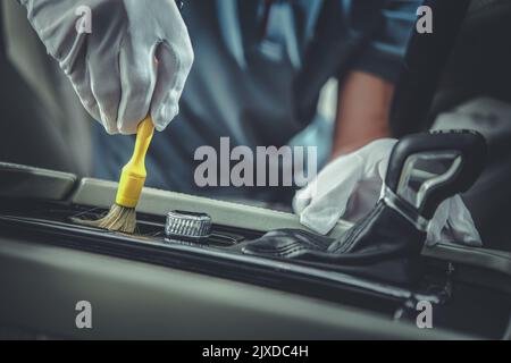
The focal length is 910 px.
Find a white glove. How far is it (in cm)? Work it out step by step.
Position in the image: (363, 193)
Opposite edges: (309, 184), (472, 220)
Size in the image = √((472 - 309)² + (220 - 184)²) = 167 px
True size ≈ 16.9 cm
Distance = focal length × true size / size in the image = 910 × 16.9 / 167 = 92.1 cm
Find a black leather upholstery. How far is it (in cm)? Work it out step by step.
Position in the image: (355, 248)
Opposite edges: (244, 246), (419, 248)
Size in the image = √((419 - 244)² + (248 - 246)²) = 175 px
True size ≈ 16.8 cm
Distance = focal length × true size / size in the image = 910 × 16.8 / 175 = 87.4 cm
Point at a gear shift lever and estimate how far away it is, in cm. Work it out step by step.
Position in the image: (392, 214)
Opposite edges: (308, 264), (485, 144)
Size in the image = √((485 - 308)² + (264 - 144)²) = 214 px
True size ≈ 20.6 cm
Distance = focal length × true size / size in the image = 910 × 20.6 / 214 = 87.6 cm
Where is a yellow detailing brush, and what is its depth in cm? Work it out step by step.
Position in the image: (128, 186)
Opposite edges: (112, 229), (151, 119)
Size in the image = √((151 - 112)² + (229 - 119)²) = 117 px
True size ≈ 12.0 cm
Distance = focal length × true size / size in the image = 910 × 12.0 / 117 = 93.3 cm
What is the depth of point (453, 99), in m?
0.906
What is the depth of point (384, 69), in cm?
91.7
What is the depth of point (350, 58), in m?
0.923
